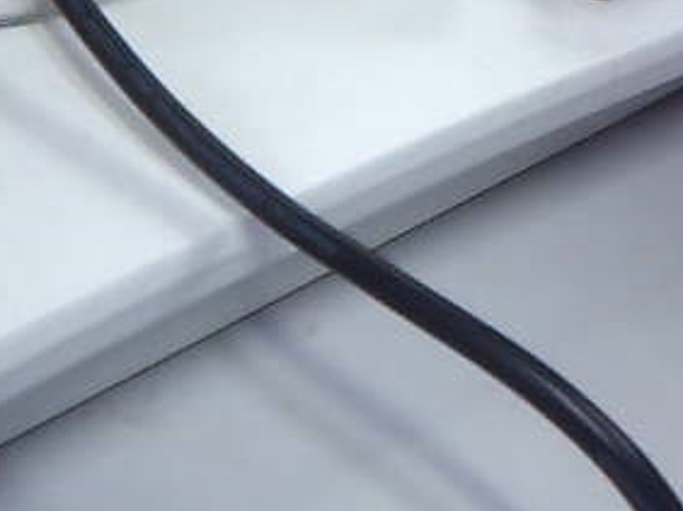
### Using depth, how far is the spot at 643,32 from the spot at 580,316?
7.0 cm

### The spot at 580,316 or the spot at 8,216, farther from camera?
The spot at 580,316

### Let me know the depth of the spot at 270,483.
22.4 cm

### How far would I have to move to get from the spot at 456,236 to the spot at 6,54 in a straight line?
12.5 cm

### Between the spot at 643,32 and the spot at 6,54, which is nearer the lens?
The spot at 6,54

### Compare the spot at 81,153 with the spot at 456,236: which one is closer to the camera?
The spot at 81,153

